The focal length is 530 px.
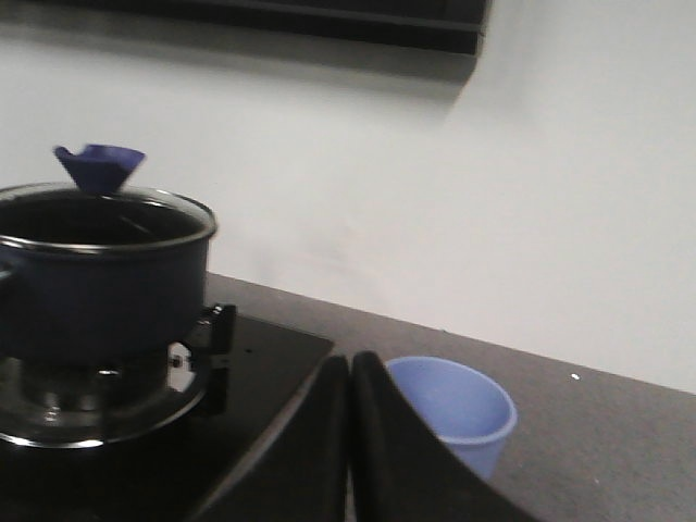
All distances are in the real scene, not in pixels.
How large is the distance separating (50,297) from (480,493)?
33.2cm

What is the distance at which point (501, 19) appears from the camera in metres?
0.530

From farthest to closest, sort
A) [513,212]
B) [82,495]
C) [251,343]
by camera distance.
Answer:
1. [513,212]
2. [251,343]
3. [82,495]

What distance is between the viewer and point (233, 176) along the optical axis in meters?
0.666

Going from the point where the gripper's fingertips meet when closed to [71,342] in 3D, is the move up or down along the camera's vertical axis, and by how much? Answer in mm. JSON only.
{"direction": "down", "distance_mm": 27}

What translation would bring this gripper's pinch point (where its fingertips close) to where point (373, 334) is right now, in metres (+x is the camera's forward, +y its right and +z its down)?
(0.475, 0.023, 0.062)

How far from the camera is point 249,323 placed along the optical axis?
22.33 inches

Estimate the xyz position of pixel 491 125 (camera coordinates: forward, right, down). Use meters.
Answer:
(0.558, 0.145, -0.130)

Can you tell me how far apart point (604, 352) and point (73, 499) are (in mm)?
516

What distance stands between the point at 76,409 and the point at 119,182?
0.545 ft

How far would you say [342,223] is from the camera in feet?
2.095

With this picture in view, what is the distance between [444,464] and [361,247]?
56.8 centimetres

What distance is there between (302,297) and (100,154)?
12.87 inches

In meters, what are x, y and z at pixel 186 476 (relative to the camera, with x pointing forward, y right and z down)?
(0.355, -0.110, 0.150)

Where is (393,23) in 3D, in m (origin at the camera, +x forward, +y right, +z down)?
(0.499, 0.038, -0.211)

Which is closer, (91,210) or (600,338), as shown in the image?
(91,210)

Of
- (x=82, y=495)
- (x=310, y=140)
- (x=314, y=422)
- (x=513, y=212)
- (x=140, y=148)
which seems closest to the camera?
(x=314, y=422)

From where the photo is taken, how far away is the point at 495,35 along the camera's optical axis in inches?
21.07

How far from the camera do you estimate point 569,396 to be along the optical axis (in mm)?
523

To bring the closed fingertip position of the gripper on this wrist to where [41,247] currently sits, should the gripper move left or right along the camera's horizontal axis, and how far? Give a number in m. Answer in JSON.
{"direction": "left", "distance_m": 0.185}

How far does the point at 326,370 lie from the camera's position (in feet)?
0.340

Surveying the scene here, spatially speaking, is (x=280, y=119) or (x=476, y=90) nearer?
(x=476, y=90)

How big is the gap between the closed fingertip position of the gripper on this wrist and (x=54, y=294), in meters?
0.280

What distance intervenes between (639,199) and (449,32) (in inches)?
9.88

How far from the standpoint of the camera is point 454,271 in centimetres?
61.2

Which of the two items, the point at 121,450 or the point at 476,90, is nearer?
the point at 121,450

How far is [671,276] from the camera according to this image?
543 mm
